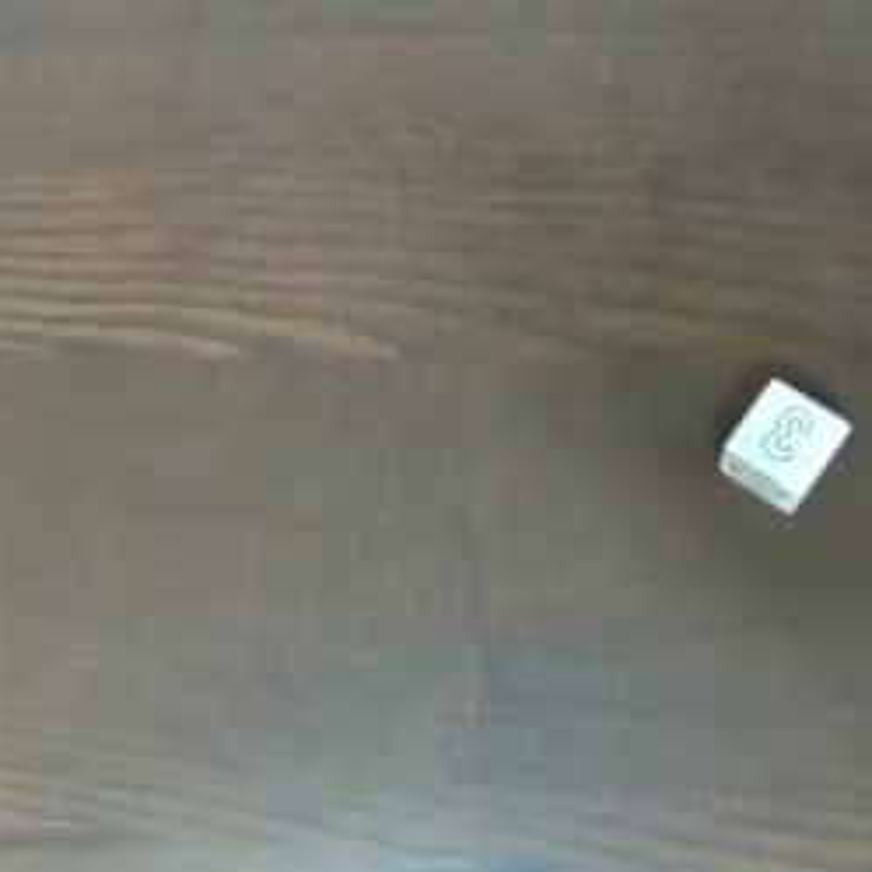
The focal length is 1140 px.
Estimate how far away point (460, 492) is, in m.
0.42
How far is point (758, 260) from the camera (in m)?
0.42
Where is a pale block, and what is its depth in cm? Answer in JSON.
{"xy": [789, 436], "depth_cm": 37.3}
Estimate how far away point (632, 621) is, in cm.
39.5
